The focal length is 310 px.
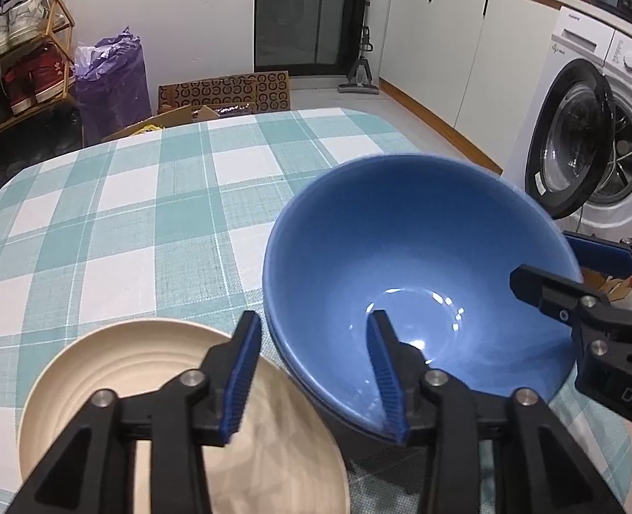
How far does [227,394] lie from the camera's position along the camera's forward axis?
0.073 m

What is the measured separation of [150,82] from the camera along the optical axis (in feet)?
2.865

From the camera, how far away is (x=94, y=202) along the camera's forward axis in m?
0.301

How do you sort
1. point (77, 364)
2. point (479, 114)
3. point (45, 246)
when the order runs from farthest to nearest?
point (479, 114)
point (45, 246)
point (77, 364)

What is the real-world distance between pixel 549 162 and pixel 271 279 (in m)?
1.033

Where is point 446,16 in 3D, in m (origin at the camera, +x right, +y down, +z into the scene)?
(0.652, -1.163, 1.087)

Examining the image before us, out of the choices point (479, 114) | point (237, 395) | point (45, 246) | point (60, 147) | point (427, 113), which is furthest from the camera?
point (427, 113)

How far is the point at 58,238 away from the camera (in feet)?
0.850

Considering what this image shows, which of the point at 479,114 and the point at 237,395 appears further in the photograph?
the point at 479,114

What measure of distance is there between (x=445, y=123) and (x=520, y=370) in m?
1.572

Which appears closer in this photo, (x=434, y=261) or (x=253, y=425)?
(x=253, y=425)

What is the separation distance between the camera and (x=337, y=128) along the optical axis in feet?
1.472

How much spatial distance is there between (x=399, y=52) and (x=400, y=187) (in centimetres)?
183.6

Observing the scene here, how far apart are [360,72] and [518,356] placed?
78.69 inches

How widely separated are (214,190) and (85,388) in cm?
24.3

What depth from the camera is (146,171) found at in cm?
34.5

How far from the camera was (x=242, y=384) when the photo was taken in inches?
3.30

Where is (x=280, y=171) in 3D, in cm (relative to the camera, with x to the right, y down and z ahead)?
(-4.2, -10.1, 35.8)

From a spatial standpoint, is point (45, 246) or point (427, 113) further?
point (427, 113)

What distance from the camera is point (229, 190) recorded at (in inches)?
12.99

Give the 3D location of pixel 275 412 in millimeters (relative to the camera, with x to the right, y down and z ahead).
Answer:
(-23, 90, 162)

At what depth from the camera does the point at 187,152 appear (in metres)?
0.378

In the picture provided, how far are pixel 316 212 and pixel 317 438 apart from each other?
0.409ft
